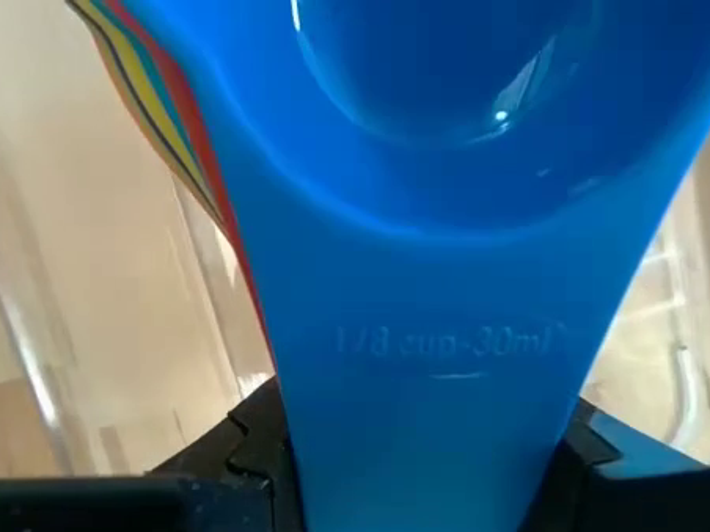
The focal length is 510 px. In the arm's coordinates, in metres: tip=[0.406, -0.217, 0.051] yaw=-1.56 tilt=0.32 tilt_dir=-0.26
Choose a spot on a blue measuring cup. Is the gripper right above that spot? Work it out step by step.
Blue measuring cup: pixel (498, 142)
Spot straight below the gripper: (398, 370)
Gap right in the picture ≈ 0.000 m
Gap up in the picture ≈ 0.037 m
Picture right, in the arm's axes = (cos(yaw), sin(yaw)) = (cos(-1.56), sin(-1.56)) = (0.011, -1.000)
Picture up, in the arm's axes = (-sin(yaw), cos(yaw)) = (1.000, 0.011)
Move = gap right * picture right + gap up * picture up = 0.000 * (0.011, -1.000) + 0.037 * (1.000, 0.011) = (0.037, 0.000) m
Target = tip + move = (0.406, -0.217) + (0.037, 0.000) = (0.443, -0.217) m
Length of the move = sqrt(0.037^2 + 0.000^2) = 0.037 m
Lined up (within 0.02 m)? 0.037 >= 0.02, so no
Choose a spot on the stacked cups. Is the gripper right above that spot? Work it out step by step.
Stacked cups: pixel (161, 109)
Spot straight below the gripper: (398, 370)
Gap right in the picture ≈ -0.037 m
Gap up in the picture ≈ 0.041 m
Picture right, in the arm's axes = (cos(yaw), sin(yaw)) = (cos(-1.56), sin(-1.56)) = (0.011, -1.000)
Picture up, in the arm's axes = (-sin(yaw), cos(yaw)) = (1.000, 0.011)
Move = gap right * picture right + gap up * picture up = -0.037 * (0.011, -1.000) + 0.041 * (1.000, 0.011) = (0.041, 0.037) m
Target = tip + move = (0.406, -0.217) + (0.041, 0.037) = (0.447, -0.180) m
Length of the move = sqrt(0.041^2 + 0.037^2) = 0.055 m
Lined up (within 0.02 m)? 0.055 >= 0.02, so no
